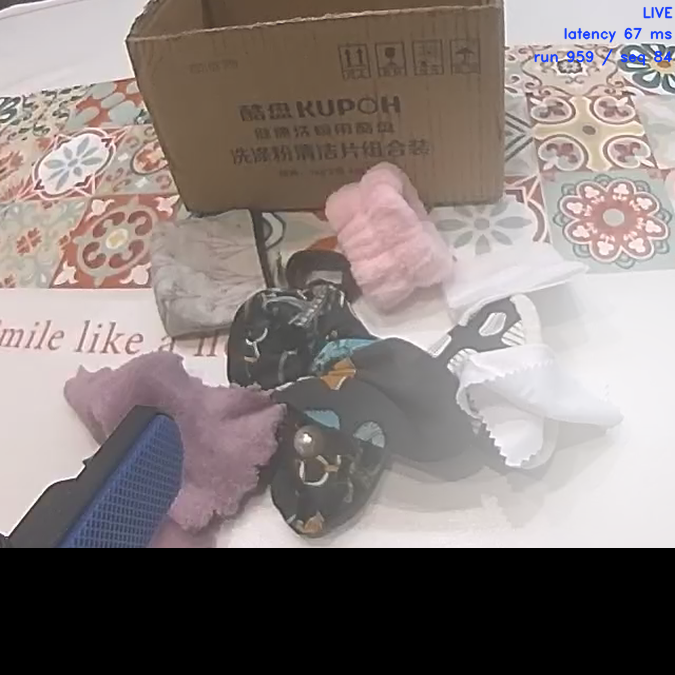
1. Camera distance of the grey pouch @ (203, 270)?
43.1 cm.
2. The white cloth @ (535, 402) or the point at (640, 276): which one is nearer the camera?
The white cloth @ (535, 402).
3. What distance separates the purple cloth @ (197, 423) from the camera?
34.1 cm.
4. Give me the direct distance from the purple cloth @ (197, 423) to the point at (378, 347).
10.7 cm.
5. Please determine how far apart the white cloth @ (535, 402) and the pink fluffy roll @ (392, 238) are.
13.8 cm.
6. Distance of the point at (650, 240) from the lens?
39.8 cm.
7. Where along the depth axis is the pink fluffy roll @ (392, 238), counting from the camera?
37.6 cm.
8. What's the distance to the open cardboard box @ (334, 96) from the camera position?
38.9 cm.
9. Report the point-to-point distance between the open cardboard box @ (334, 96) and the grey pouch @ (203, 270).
14.4 cm.
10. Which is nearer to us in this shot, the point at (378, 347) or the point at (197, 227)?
The point at (378, 347).
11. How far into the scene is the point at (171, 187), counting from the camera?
52.3 cm.
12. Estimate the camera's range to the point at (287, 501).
31.6 cm.
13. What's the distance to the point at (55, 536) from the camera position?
8.1 cm.
